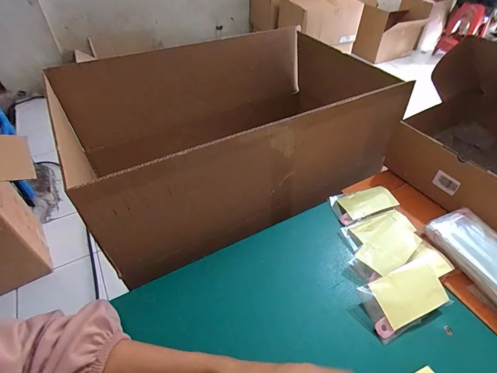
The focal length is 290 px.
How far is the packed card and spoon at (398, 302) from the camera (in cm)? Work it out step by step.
Edges: (367, 317), (440, 281)
True size across the view: about 10.8 cm
Size in pixels = sqrt((440 - 367)^2 + (317 - 281)^2) = 81 px
Distance from the camera = focal length * true size / size in pixels = 290 * 10.8 / 81 = 38.7 cm
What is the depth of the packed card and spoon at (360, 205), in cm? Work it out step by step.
Edges: (334, 212), (390, 191)
True size across the view: about 10.6 cm
Size in pixels = sqrt((390 - 334)^2 + (212 - 191)^2) = 60 px
Distance from the camera = focal length * true size / size in pixels = 290 * 10.6 / 60 = 51.2 cm
